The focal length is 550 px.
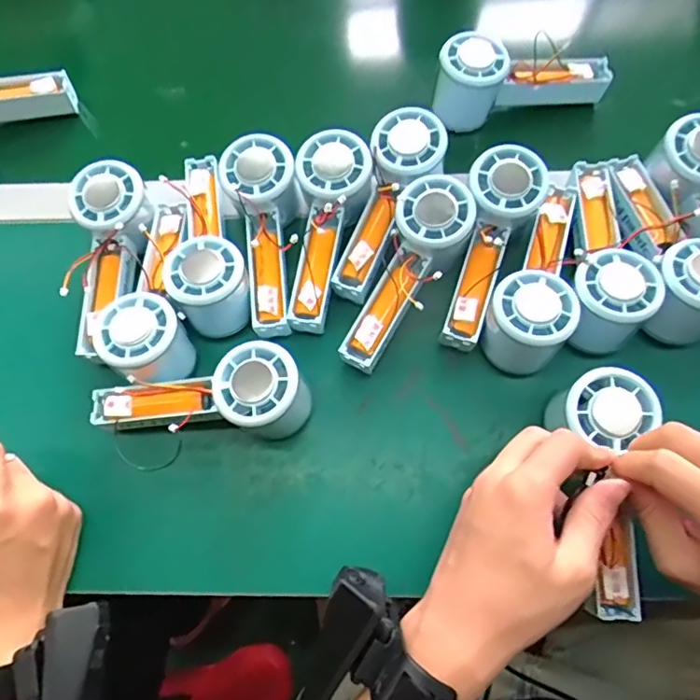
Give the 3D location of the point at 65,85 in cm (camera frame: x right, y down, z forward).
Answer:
(-26.1, -24.3, 50.9)

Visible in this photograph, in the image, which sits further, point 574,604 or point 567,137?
point 567,137

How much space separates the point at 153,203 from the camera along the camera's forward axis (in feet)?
1.490

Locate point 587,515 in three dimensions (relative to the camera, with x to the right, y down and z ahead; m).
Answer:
(0.130, 0.091, 0.303)

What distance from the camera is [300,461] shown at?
0.409 m

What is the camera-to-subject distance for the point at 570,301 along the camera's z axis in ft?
1.236

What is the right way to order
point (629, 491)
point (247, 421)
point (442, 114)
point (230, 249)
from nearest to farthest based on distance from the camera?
1. point (629, 491)
2. point (247, 421)
3. point (230, 249)
4. point (442, 114)

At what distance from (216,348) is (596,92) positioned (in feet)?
1.306

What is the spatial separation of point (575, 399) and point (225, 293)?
0.805ft

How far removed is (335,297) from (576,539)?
24.7 cm

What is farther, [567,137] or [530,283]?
[567,137]

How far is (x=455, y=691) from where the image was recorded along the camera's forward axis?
27.4 cm

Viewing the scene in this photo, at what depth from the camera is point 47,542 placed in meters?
0.354

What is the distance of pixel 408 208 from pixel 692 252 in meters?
0.201

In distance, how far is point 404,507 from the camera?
0.398 meters

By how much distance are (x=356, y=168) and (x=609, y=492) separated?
28.2 centimetres

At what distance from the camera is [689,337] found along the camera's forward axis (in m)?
0.405

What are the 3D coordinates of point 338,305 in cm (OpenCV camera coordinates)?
(-0.9, -3.6, 44.5)

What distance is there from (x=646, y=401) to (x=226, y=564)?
308mm

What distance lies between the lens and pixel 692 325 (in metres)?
0.389

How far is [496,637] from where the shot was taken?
277 millimetres

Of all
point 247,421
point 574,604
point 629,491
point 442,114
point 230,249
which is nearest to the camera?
point 574,604

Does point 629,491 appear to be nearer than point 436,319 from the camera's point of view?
Yes
